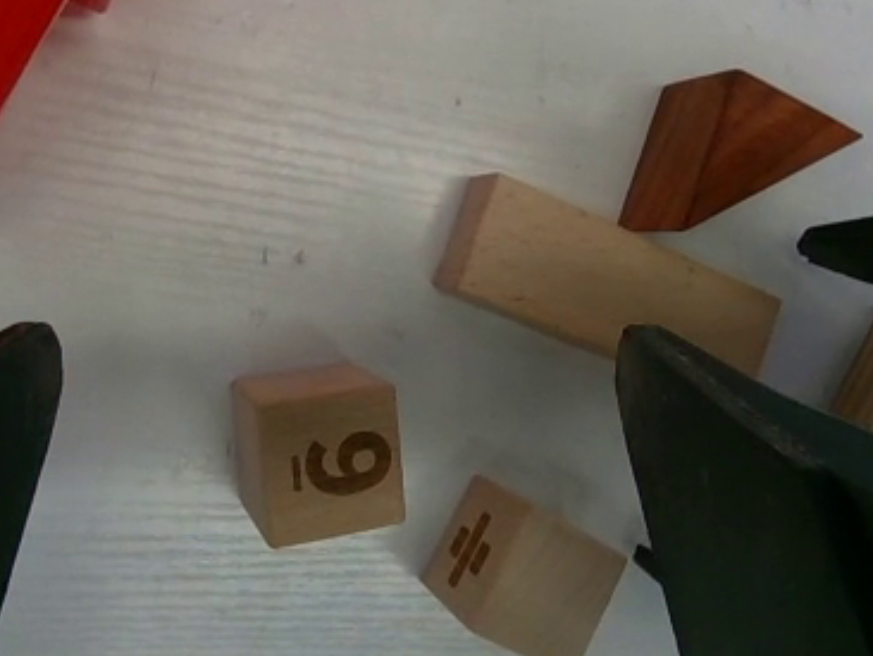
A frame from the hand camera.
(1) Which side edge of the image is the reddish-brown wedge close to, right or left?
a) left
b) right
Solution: b
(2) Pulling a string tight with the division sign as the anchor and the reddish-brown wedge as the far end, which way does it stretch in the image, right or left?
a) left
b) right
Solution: b
